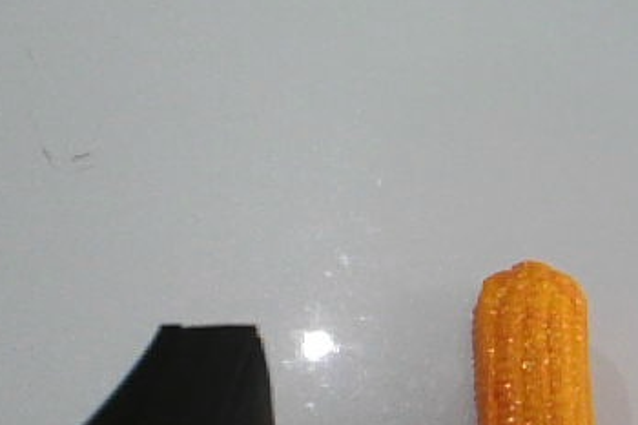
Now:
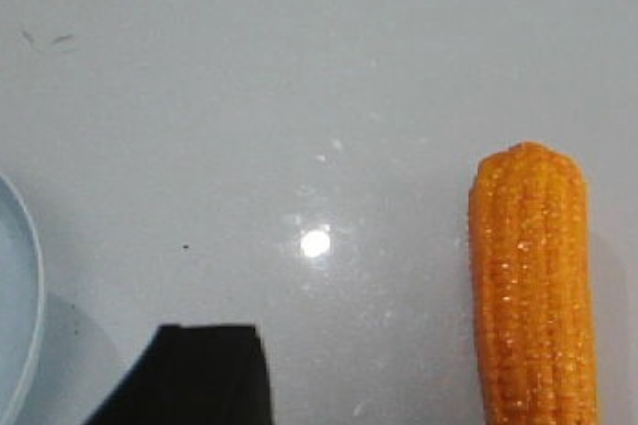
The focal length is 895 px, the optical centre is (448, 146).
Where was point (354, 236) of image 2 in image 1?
[360, 352]
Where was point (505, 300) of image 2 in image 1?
[509, 420]
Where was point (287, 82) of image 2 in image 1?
[296, 199]
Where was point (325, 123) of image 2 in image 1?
[333, 239]
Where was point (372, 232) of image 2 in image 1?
[378, 349]
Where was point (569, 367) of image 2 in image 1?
out of view
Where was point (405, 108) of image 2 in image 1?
[411, 225]
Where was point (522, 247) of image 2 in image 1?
[525, 367]
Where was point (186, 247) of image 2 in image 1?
hidden
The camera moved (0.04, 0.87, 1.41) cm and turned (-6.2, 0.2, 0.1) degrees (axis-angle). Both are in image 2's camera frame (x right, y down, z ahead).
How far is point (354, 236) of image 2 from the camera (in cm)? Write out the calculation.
Same point in image 1: (360, 352)
Lens distortion: small
Corrected for the turn = (360, 352) rotated by (6.2, -0.2, -0.1) degrees = (359, 252)
Disparity in y = 252 - 236 = 16 px
Pixels from centre = 252 - 146 = 106 px
Depth = (focal length × move down - pixels from centre × move ahead) / disparity = (895 × 0.87 - 106 × 1.41) / 16 = (778.65 - 149.46) / 16 = 629.19 / 16 = 39.3 cm
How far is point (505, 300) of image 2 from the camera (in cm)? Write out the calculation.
Same point in image 1: (509, 420)
Lens distortion: small
Corrected for the turn = (509, 420) rotated by (6.2, -0.2, -0.1) degrees = (505, 317)
Disparity in y = 317 - 300 = 17 px
Pixels from centre = 317 - 146 = 171 px
Depth = (focal length × move down - pixels from centre × move ahead) / disparity = (895 × 0.87 - 171 × 1.41) / 17 = (778.65 - 241.11) / 17 = 537.54 / 17 = 31.6 cm
